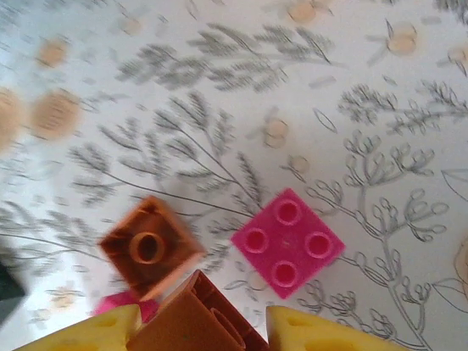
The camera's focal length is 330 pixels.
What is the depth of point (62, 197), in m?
0.173
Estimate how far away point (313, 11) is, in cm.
15.8
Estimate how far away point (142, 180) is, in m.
0.164
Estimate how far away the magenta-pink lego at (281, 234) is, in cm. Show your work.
Actual size ≈ 3.0 cm
Edges: (261, 211), (314, 273)
Size in the image = √((314 − 261)² + (273 − 211)²) = 82 px
Distance = focal length × actual size / size in the image = 330 × 3.0 / 82 = 12.1 cm
